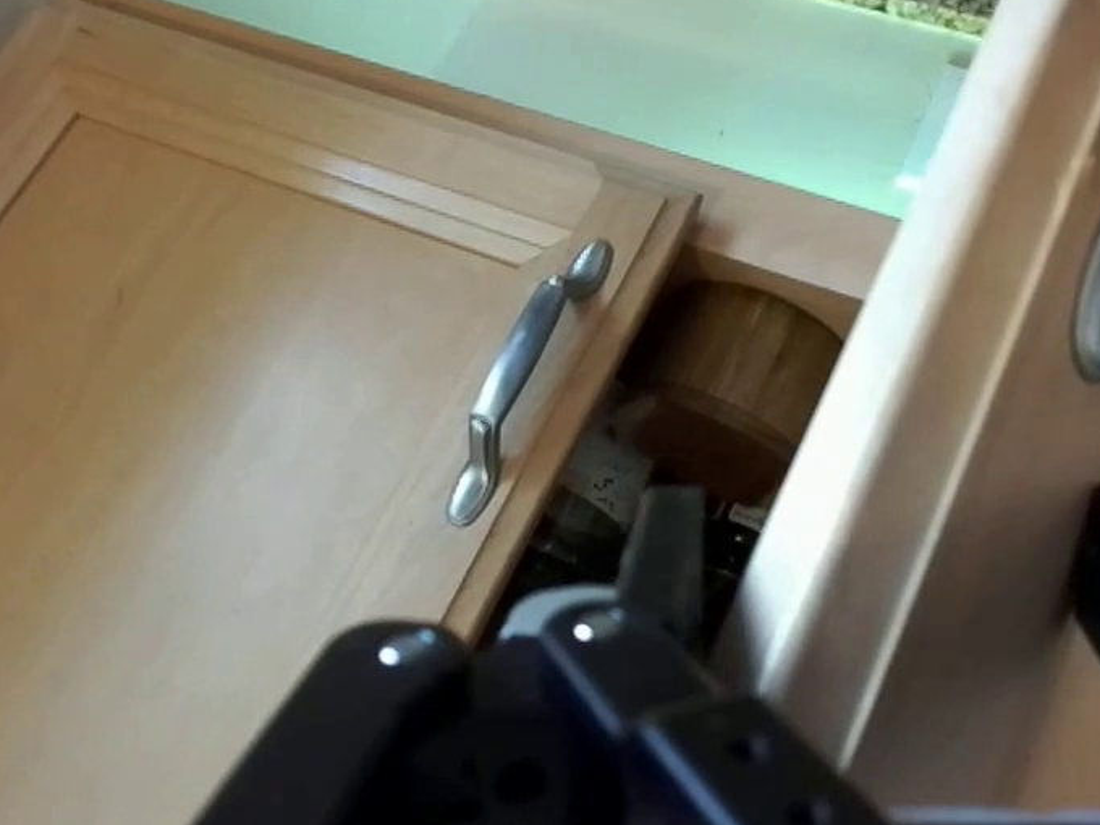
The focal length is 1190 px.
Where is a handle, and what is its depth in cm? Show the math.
Location: (566, 288)
Edges: (446, 518), (590, 241)
Size in the image = √((590 − 446)² + (518 − 241)²) = 312 px
Physical size ≈ 12.3 cm
Distance from the camera = focal length × physical size ÷ size in the image = 1190 × 12.3 ÷ 312 = 46.9 cm
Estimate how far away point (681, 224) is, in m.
0.475
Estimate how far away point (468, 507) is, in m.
0.430
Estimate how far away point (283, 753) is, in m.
0.101
